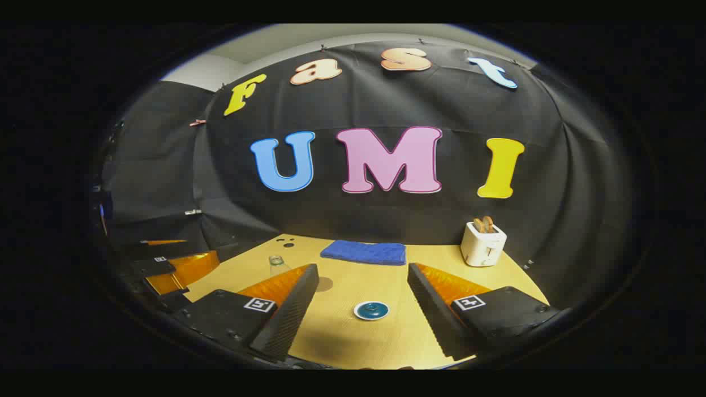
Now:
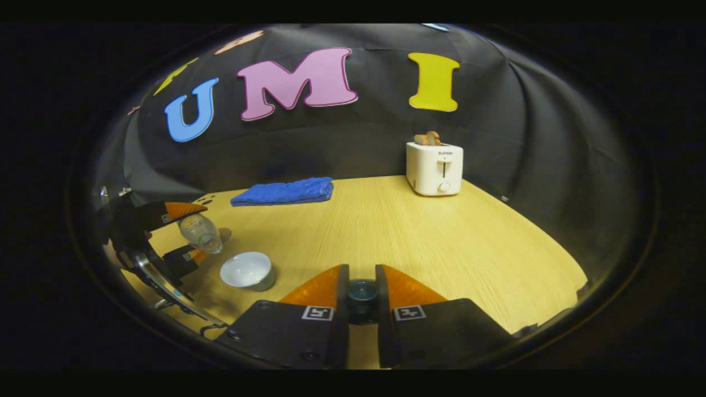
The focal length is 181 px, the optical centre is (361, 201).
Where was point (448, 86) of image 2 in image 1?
[510, 174]
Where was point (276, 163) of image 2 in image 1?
[361, 225]
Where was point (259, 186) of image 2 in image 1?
[343, 242]
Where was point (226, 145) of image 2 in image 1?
[316, 200]
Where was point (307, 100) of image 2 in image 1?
[401, 186]
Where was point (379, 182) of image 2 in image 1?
[440, 251]
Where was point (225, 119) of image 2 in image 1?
[321, 179]
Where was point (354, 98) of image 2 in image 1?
[438, 188]
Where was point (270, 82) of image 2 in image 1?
[371, 158]
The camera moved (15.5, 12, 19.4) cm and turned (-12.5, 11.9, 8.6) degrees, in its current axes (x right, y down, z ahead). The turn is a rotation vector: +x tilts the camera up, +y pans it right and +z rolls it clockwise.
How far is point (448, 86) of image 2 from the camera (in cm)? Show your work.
Match in image 1: (510, 174)
Lens distortion: too large to triangulate
Estimated depth: about 47.8 cm
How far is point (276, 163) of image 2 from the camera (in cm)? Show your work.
Match in image 1: (361, 225)
Lens distortion: too large to triangulate
Estimated depth: about 62.2 cm
